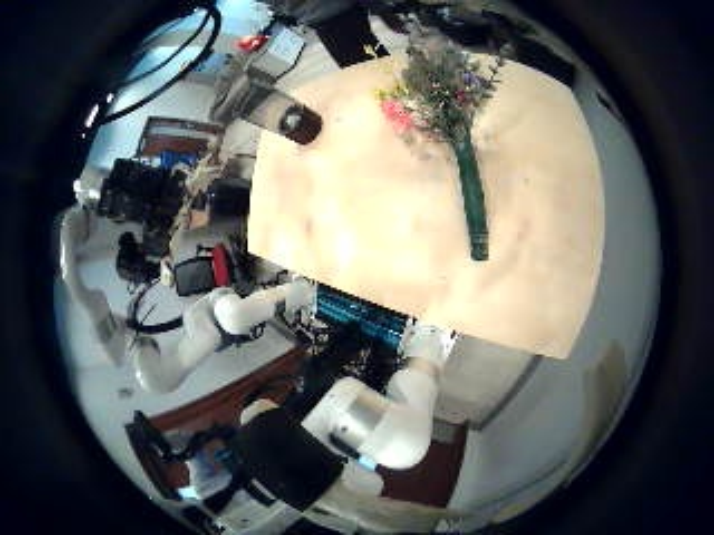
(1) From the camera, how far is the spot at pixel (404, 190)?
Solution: Depth: 0.341 meters.
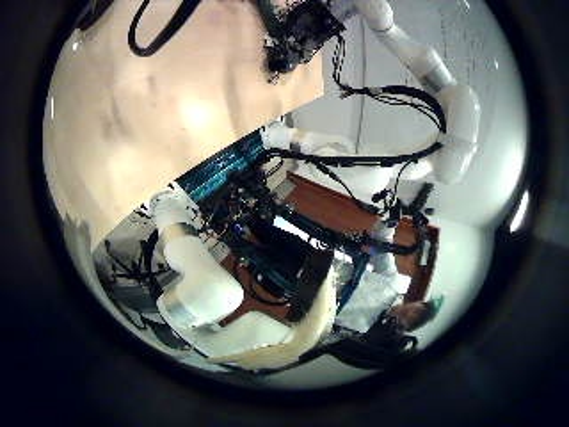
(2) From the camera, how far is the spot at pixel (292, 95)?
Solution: Depth: 0.532 meters.
